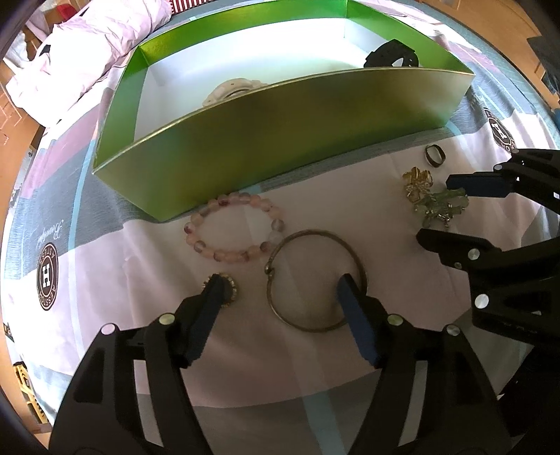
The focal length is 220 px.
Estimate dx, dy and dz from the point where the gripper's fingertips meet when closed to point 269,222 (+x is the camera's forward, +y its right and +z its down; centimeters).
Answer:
(0.4, -0.6, -3.5)

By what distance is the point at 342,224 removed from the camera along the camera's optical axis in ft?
0.429

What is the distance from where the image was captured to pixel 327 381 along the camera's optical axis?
98mm

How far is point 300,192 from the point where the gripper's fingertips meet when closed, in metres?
0.057

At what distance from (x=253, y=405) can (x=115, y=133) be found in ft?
0.622

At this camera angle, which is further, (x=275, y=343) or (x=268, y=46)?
(x=268, y=46)

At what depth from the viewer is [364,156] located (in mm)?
147

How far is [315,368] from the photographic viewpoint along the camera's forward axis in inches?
4.02

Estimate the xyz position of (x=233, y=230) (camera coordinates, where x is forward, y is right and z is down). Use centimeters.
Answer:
(13.5, -3.0, 0.5)

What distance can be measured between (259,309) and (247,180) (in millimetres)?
81

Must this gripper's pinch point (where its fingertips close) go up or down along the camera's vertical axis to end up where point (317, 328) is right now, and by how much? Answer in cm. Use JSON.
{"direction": "down", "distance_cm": 2.5}

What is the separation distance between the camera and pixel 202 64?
20.4cm

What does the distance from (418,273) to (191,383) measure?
162 millimetres

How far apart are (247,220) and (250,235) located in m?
0.010

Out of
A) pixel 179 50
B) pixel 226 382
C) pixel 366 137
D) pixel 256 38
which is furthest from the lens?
pixel 256 38

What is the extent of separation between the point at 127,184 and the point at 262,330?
0.111 m

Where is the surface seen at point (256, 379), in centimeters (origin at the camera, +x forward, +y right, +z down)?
(10.1, -1.4, 9.2)

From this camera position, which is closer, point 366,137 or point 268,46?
point 366,137

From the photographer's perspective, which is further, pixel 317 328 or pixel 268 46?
pixel 268 46

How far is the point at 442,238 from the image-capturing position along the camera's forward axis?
9.9cm

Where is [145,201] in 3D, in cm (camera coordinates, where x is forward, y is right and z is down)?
(11.3, -8.2, -1.3)

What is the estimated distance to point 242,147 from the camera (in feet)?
0.353

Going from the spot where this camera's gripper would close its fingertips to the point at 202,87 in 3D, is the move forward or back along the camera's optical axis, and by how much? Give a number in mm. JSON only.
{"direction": "forward", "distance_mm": 63}

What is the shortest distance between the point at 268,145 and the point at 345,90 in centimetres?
5.2

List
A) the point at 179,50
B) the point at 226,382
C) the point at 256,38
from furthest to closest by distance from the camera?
the point at 256,38 > the point at 179,50 > the point at 226,382

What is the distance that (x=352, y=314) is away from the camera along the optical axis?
8.9 centimetres

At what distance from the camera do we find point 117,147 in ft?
0.324
